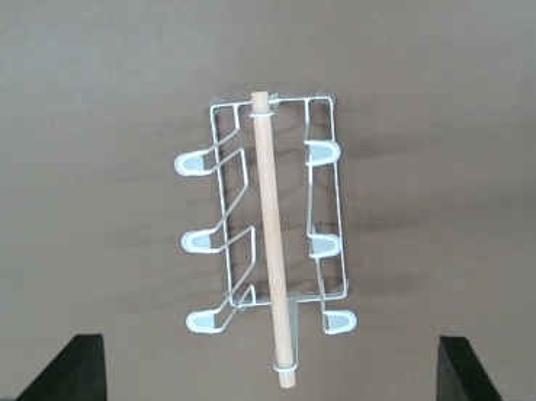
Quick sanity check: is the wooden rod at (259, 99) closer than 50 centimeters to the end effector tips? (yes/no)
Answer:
Yes
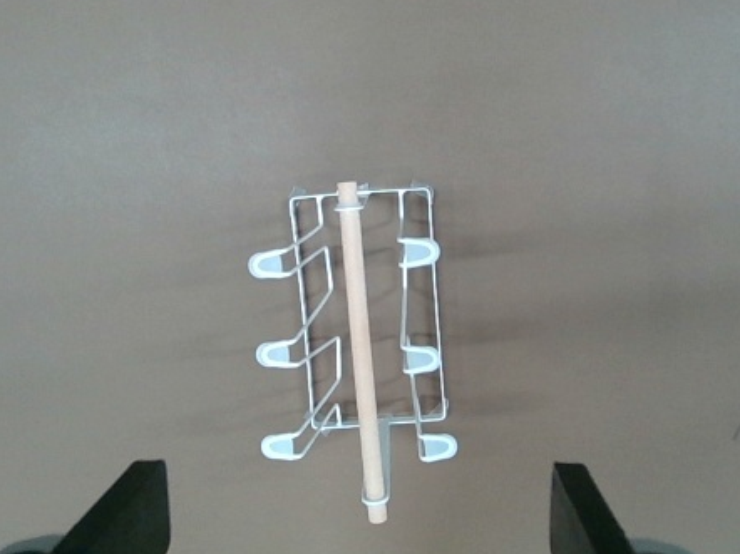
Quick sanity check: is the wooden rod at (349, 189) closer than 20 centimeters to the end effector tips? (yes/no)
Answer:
No
